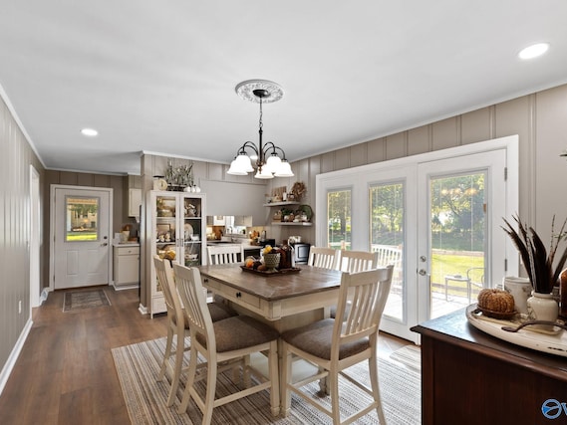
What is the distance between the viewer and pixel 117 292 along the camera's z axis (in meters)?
5.75

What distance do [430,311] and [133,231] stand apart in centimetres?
574

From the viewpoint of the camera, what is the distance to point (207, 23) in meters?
1.59

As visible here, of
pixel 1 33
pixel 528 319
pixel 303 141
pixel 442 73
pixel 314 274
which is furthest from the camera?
pixel 303 141

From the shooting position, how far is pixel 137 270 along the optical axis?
6.05 m

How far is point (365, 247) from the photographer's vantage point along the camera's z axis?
3.74m

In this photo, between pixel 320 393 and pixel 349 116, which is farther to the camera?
pixel 349 116

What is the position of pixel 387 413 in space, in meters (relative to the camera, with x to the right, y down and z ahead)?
(0.71, 1.37, 2.06)

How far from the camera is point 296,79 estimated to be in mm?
2193

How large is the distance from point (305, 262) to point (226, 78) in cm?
304

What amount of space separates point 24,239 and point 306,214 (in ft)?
11.3

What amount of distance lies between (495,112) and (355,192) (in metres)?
1.71

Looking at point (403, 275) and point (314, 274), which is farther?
point (403, 275)

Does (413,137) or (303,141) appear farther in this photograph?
(303,141)

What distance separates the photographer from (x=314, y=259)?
11.2 ft

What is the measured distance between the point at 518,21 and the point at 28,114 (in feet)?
12.7

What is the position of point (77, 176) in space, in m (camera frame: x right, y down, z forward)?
(-3.95, -0.69, 6.04)

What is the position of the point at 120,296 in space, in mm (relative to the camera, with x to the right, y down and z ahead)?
(-2839, 1460, 5455)

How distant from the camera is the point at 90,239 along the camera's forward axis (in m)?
6.08

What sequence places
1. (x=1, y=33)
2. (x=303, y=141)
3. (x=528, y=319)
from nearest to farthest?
(x=528, y=319), (x=1, y=33), (x=303, y=141)

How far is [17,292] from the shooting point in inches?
125

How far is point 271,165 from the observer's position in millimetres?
2416

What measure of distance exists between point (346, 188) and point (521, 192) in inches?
77.1
